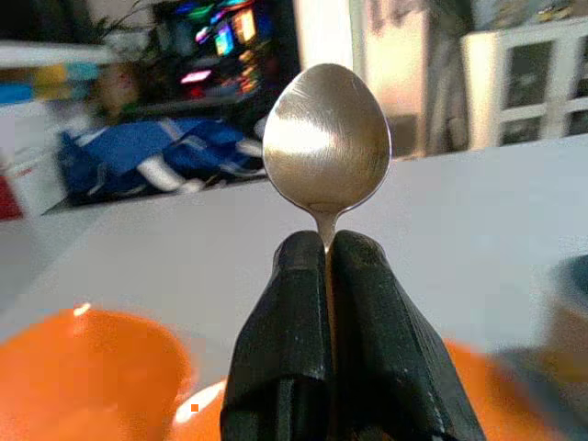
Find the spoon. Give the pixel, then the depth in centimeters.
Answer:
(325, 138), 12.6 centimeters

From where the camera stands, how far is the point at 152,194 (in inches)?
30.01

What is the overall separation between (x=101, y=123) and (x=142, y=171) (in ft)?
1.084

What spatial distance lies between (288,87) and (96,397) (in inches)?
10.15

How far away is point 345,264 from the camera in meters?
0.081

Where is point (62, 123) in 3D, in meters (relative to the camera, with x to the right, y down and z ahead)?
(-0.529, -0.217, 0.828)

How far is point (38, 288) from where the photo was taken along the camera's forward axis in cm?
44.3

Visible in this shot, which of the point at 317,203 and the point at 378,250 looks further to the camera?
the point at 317,203

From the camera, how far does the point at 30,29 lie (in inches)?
32.60

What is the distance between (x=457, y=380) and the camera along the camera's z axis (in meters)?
0.061

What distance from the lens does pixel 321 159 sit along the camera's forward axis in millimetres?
124

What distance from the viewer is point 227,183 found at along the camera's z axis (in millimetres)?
776

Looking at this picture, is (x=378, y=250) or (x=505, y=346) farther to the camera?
(x=505, y=346)

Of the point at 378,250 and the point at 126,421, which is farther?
the point at 126,421

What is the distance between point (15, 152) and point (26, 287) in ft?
1.223

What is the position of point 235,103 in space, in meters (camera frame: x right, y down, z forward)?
(-0.153, -0.287, 0.912)

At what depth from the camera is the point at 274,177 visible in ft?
0.412

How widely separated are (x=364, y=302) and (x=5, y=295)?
52.3 centimetres
